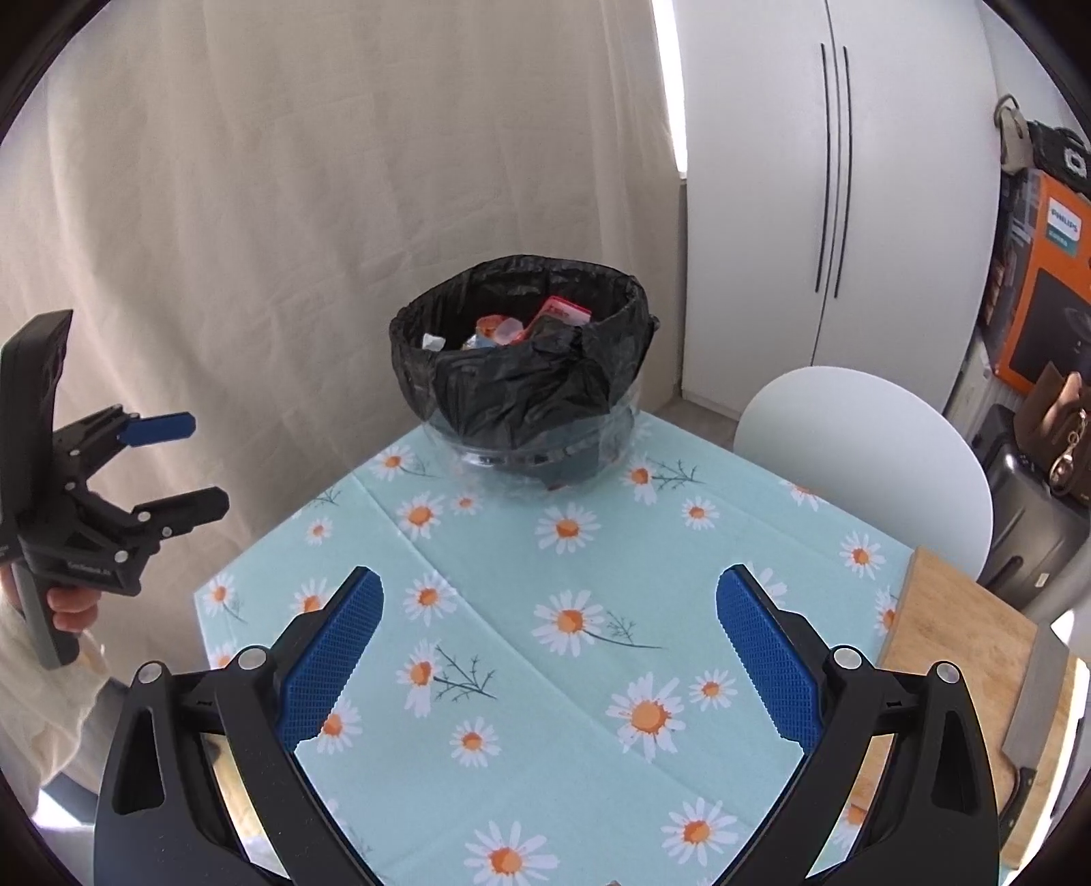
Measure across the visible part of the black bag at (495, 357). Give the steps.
True size ≈ 22.9 cm
Edge pixels: (403, 394), (647, 299)
Apparent size = sqrt((647 - 403)^2 + (394 - 299)^2) = 262 px
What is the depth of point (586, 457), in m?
0.38
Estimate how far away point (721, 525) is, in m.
0.38
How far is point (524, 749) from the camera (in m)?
0.25
